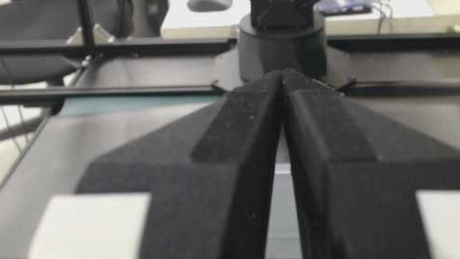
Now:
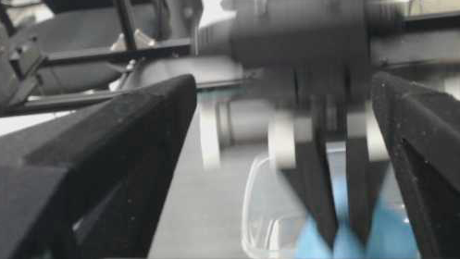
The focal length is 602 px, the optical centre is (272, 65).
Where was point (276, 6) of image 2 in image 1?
moved
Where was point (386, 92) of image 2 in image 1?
on the gripper
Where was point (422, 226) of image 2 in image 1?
on the gripper
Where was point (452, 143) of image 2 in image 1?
on the gripper
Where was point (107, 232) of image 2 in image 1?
on the gripper
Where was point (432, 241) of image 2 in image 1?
on the gripper
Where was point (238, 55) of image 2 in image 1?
moved
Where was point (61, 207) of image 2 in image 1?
on the gripper
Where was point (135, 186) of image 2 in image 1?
on the gripper
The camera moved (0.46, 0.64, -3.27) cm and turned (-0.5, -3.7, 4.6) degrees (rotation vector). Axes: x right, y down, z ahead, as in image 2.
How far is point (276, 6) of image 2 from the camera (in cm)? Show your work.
In image 1: it moved, so can't triangulate
Depth ~ 29.9 cm
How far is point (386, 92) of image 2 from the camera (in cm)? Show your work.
In image 1: it moves with the camera, so can't triangulate
Depth ~ 14.1 cm
